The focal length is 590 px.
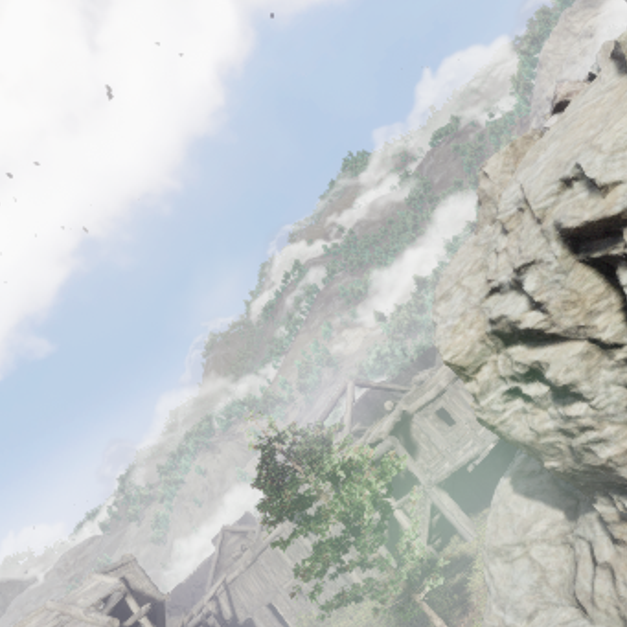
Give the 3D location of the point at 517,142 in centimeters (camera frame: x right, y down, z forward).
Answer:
(308, -258, 945)

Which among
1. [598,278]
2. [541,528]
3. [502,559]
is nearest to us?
[598,278]

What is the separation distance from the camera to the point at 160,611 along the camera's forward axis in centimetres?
2925

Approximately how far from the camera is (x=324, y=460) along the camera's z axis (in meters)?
16.4

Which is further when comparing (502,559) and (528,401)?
(502,559)

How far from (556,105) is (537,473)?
235 inches

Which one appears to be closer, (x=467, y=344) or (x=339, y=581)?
(x=467, y=344)

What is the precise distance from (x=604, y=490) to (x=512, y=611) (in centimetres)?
317

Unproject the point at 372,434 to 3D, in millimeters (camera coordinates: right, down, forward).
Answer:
(2534, 5507, 26363)

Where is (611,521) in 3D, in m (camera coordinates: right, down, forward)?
(3.78, 2.69, 7.75)

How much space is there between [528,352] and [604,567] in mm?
3021

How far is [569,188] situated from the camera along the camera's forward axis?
22.8 ft

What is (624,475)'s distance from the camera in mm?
6968

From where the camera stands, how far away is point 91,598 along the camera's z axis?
26.2 m

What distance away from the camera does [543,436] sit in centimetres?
786

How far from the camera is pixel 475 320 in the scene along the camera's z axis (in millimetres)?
8845

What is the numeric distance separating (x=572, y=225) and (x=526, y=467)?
568 cm

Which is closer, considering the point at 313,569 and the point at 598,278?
the point at 598,278

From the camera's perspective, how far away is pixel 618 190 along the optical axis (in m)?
5.93

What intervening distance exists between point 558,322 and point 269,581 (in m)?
34.3

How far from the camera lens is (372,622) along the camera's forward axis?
2483 cm

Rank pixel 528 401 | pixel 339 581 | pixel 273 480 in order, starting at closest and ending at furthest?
pixel 528 401
pixel 273 480
pixel 339 581

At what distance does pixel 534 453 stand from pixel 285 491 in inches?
330
